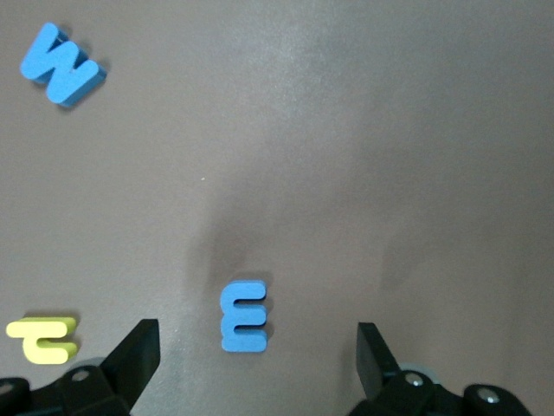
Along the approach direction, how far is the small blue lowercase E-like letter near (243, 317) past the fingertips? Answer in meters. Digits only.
0.011
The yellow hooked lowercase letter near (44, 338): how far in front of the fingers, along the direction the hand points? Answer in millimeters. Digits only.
20
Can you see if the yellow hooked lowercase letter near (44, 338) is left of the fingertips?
yes
